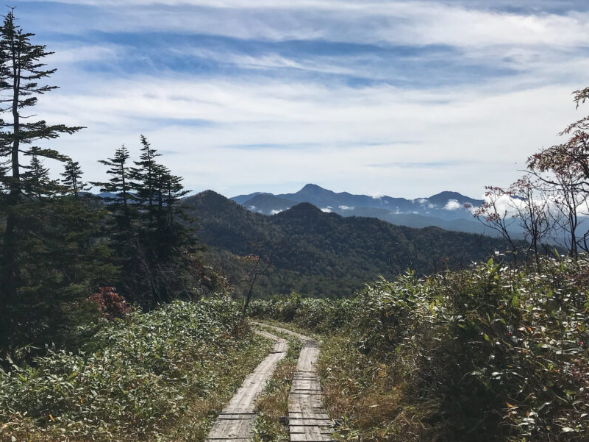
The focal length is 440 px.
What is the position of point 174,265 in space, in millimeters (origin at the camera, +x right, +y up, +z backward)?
(-9201, -3466, -32948)

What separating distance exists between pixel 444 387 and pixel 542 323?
1.68 meters

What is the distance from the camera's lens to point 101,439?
640 cm

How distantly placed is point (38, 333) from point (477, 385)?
18.1 meters

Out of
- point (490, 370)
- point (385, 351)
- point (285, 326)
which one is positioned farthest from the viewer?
point (285, 326)

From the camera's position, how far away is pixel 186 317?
17244 millimetres

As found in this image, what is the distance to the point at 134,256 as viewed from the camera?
35.3 meters

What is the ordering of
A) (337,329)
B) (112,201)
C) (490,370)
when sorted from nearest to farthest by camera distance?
(490,370) → (337,329) → (112,201)

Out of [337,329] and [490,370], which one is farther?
[337,329]

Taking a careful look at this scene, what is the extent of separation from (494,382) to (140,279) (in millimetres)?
32869

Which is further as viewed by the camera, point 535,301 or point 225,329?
point 225,329

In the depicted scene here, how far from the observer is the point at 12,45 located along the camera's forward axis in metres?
18.6

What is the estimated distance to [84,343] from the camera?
1671 cm

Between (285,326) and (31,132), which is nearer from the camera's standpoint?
(31,132)

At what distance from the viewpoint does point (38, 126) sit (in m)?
18.7

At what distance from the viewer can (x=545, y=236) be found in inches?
472

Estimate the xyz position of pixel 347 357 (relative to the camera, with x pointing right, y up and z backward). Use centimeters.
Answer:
(148, -387, -1236)

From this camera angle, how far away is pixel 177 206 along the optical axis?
38.3 m

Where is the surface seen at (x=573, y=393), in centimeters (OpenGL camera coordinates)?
(309, -193, -496)

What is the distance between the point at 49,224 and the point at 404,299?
16347 millimetres

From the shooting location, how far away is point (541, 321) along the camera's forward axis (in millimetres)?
6314

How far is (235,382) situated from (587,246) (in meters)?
8.72

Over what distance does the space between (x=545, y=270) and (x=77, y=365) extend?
9781 millimetres
